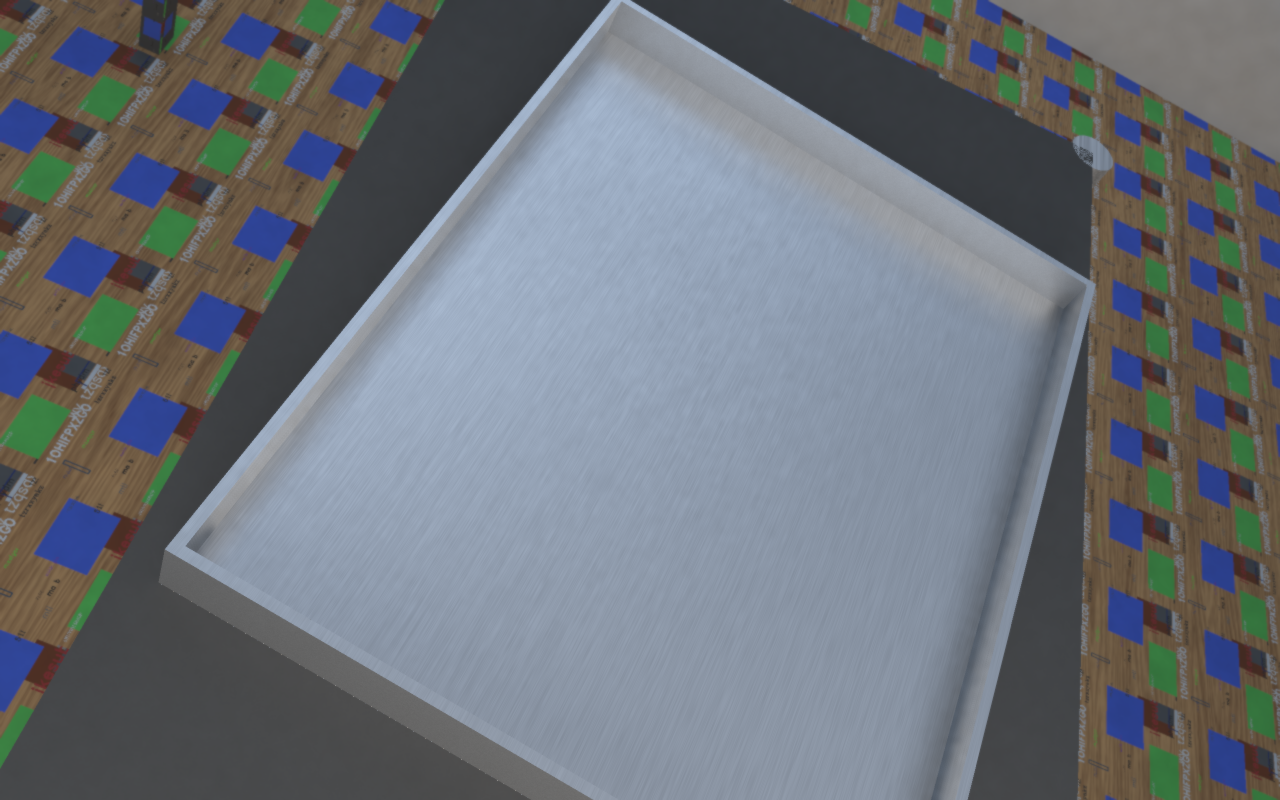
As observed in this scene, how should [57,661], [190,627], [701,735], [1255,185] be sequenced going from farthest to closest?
[1255,185]
[57,661]
[701,735]
[190,627]

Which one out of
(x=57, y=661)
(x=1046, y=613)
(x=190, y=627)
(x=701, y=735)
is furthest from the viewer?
(x=57, y=661)

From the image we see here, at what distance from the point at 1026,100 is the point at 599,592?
3046 mm

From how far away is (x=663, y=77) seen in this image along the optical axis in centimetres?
53.7

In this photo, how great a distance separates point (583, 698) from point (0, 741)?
1.483 meters

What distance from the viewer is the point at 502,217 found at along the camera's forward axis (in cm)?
46.4

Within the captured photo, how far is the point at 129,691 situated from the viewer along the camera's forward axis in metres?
0.335

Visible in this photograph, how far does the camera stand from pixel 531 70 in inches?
20.30

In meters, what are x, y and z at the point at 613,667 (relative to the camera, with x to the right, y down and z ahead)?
(-0.008, 0.076, 0.384)

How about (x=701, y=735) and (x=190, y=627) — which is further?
(x=701, y=735)

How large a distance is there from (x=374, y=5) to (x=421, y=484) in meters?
2.340

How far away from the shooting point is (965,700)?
0.415 m

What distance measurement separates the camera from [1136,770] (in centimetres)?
220.8

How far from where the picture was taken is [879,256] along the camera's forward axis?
1.721ft

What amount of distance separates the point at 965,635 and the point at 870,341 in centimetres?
11.7

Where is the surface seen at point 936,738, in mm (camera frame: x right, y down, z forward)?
(90, 103, 410)

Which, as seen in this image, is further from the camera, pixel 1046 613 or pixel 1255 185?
pixel 1255 185

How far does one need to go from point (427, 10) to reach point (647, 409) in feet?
7.642

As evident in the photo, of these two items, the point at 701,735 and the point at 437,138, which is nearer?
the point at 701,735

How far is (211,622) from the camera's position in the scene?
0.352m

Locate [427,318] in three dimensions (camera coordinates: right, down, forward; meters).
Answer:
(-0.068, -0.026, 0.428)

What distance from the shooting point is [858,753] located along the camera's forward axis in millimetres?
397

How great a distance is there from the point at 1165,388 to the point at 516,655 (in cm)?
265.9
